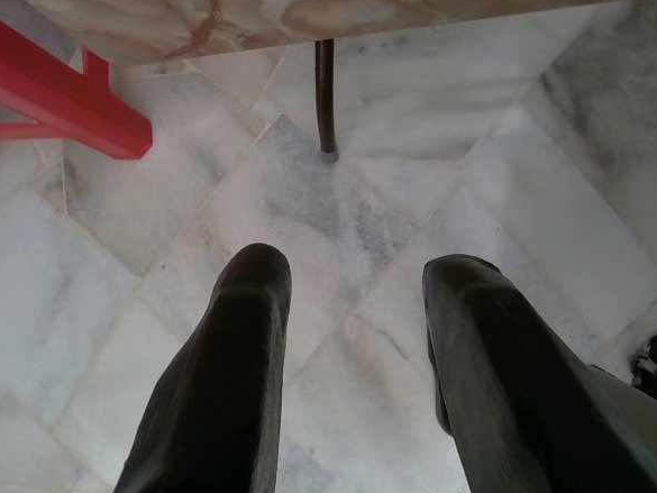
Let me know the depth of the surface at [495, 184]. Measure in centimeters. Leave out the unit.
62.4

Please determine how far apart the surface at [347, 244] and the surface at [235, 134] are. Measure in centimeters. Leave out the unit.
23.6

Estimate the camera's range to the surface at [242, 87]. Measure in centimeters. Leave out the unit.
67.7

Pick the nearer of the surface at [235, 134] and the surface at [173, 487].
surface at [173, 487]

